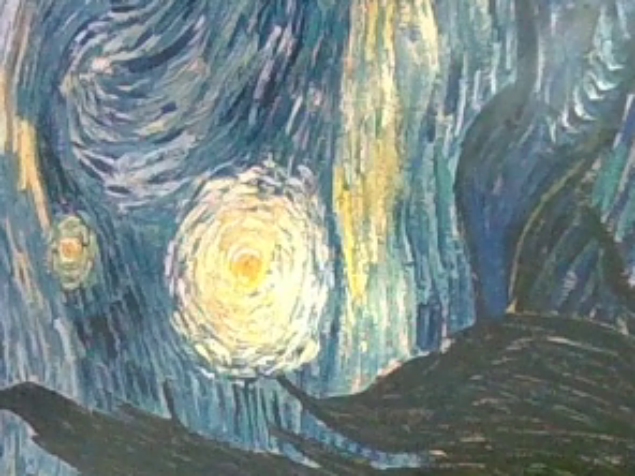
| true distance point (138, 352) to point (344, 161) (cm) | 4.9 |
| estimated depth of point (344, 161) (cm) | 11.2 |
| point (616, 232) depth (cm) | 8.9 |
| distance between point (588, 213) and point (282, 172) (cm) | 4.5 |
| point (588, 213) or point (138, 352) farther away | point (138, 352) |
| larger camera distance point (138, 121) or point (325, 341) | point (138, 121) |
